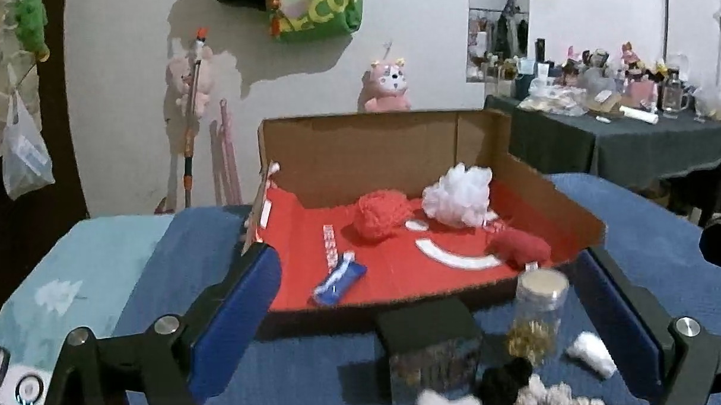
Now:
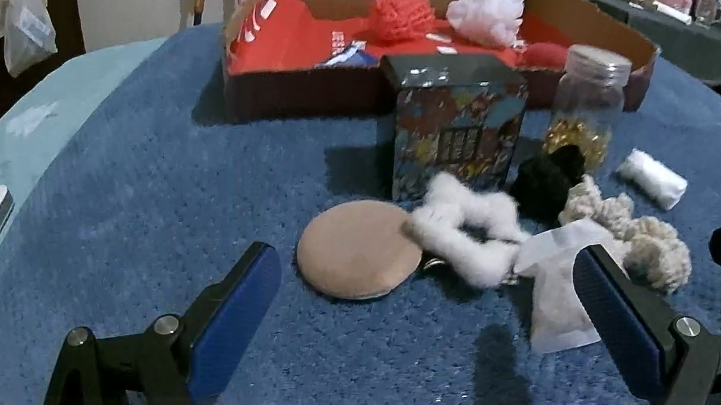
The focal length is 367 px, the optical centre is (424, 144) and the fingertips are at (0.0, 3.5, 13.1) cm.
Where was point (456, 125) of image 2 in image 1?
[432, 363]
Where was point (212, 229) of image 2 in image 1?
out of view
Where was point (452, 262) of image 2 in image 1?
out of view
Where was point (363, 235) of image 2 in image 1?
out of view
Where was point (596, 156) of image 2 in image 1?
[546, 350]
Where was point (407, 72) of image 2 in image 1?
[393, 338]
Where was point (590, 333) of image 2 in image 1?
out of view
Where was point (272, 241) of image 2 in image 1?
out of view
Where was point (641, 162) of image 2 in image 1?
[585, 346]
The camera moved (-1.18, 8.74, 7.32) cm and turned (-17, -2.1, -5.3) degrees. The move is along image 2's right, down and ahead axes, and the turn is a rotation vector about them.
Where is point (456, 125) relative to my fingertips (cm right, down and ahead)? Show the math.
In image 1: (432, 363)
Lens distortion: too large to triangulate
Estimated depth ≈ 17.3 cm
Right of the camera = (x - centre x) · depth / focal length = (456 - 424) · 17.3 / 367 = 1.5 cm
Down from the camera = (y - centre y) · depth / focal length = (125 - 144) · 17.3 / 367 = -0.9 cm
From the fingertips = (right, down, depth) - fingertips = (1.5, -0.9, 17.3) - (0.0, 3.5, 13.1) = (1.5, -4.4, 4.2) cm
Between the fingers? no
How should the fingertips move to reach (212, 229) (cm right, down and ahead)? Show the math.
In image 1: out of view, so can't triangulate
Estimated depth ≈ 15.1 cm
Right of the camera ≈ -10.2 cm
Down from the camera ≈ 4.1 cm
From the fingertips = (right, down, depth) - fingertips = (-10.2, 4.1, 15.1) - (0.0, 3.5, 13.1) = (-10.2, 0.6, 2.0) cm
Between the fingers? no
